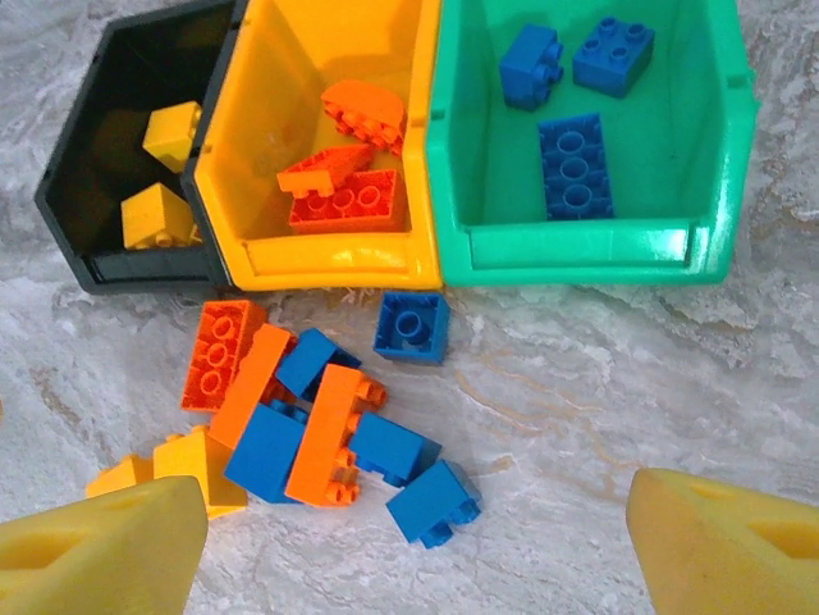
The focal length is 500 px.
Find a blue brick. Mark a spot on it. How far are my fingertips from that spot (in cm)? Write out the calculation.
Where the fingertips would meet: pixel (416, 497), depth ≈ 9.3 cm
Blue brick: pixel (612, 58), depth ≈ 26.1 cm
Forward = object depth − fingertip depth = 26.1 − 9.3 = 16.8 cm
Right of the fingertips ≈ 10.5 cm
Down from the fingertips ≈ -16.7 cm
Distance = √(forward² + right² + down²) = √(16.8² + 10.5² + (-16.7)²) = 25.9 cm
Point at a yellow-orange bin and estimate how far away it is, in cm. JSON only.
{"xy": [297, 45], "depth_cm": 31.7}
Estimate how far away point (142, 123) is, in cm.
35.3
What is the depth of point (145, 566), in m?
0.075
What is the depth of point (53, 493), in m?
0.310
